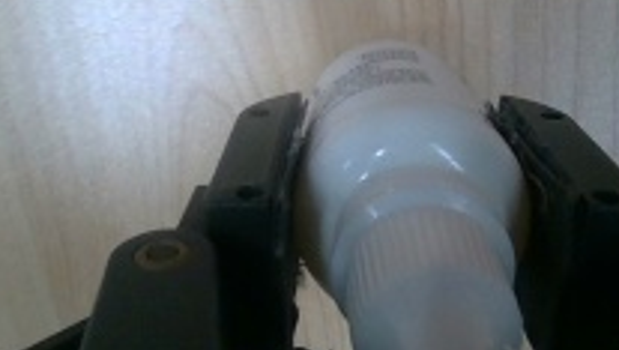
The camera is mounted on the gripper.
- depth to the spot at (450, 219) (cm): 7
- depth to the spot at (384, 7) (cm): 14
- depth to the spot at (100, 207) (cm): 15
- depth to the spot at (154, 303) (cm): 7
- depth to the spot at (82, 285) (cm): 16
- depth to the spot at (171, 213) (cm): 16
